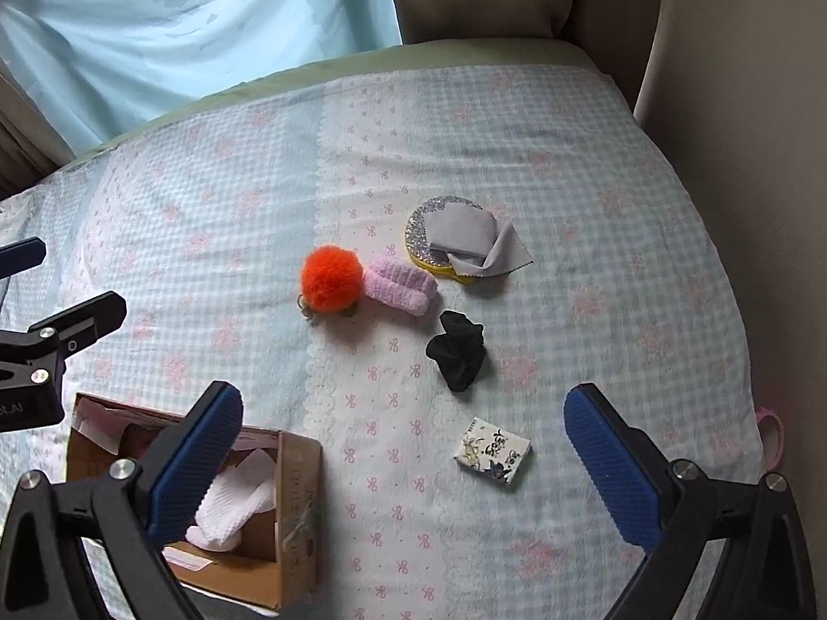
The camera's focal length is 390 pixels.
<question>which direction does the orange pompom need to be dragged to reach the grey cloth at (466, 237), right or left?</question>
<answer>right</answer>
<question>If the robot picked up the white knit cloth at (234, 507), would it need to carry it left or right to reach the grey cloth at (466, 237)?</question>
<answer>right</answer>
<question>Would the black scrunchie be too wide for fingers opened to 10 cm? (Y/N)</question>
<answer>N</answer>
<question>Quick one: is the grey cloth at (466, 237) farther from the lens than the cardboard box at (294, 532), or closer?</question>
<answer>farther</answer>
